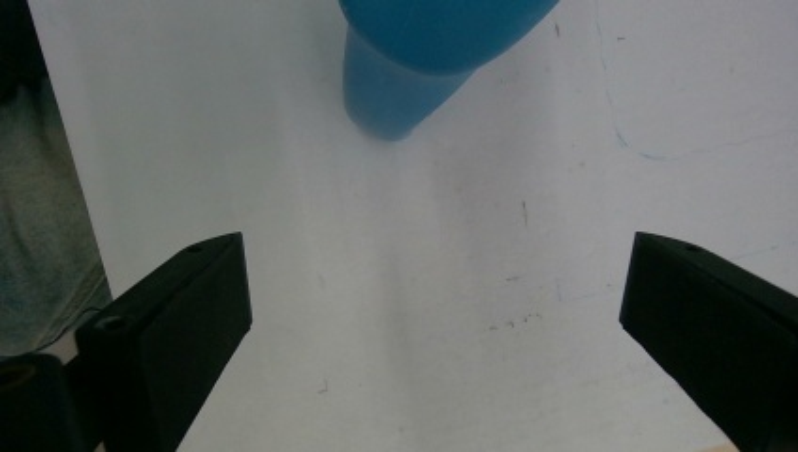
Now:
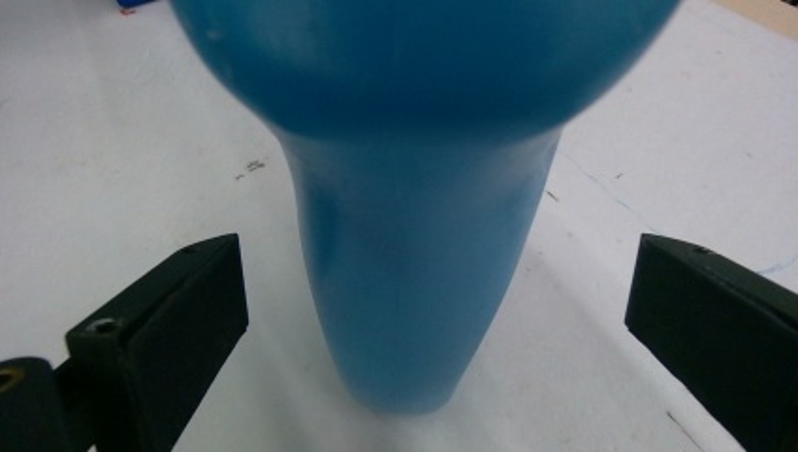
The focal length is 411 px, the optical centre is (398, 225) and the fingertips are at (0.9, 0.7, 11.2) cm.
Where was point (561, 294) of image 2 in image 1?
[512, 109]
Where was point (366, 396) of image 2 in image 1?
[356, 120]
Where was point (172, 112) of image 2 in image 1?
out of view
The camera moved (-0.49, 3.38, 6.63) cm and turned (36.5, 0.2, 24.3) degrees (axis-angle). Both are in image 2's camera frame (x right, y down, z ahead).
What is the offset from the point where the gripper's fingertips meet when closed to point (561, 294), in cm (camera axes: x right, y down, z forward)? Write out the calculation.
Same point in image 1: (512, 109)
Lens distortion: small
Corrected for the turn = (512, 109) rotated by (-36.5, -0.2, -24.3) degrees = (508, 334)
Disparity in x = 508 - 561 = -53 px
Pixels from centre = 508 - 398 = 110 px
Depth = (focal length · move right - pixels from centre · move ahead) / disparity = (411 · (-0.49) - 110 · 6.63) / (-53) = (-201.39 - 729.3) / (-53) = -930.69 / (-53) = 17.6 cm
Right of the camera = (x - centre x) · depth / focal length = (561 - 398) · 17.6 / 411 = 7.0 cm
Down from the camera = (y - centre y) · depth / focal length = (294 - 225) · 17.6 / 411 = 3.0 cm
From the fingertips = (right, down, depth) - fingertips = (7.0, 3.0, 17.6) - (0.9, 0.7, 11.2) = (6.1, 2.3, 6.4) cm
Is that point where the fingertips would close? no
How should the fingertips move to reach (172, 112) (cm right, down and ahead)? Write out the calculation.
Same point in image 1: out of view, so can't triangulate
Depth by eye ≈ 23.4 cm
Right of the camera = (x - centre x) · depth / focal length = (172 - 398) · 23.4 / 411 = -12.9 cm
Down from the camera = (y - centre y) · depth / focal length = (112 - 225) · 23.4 / 411 = -6.4 cm
From the fingertips = (right, down, depth) - fingertips = (-12.9, -6.4, 23.4) - (0.9, 0.7, 11.2) = (-13.8, -7.1, 12.2) cm
Is that point where the fingertips would close? no
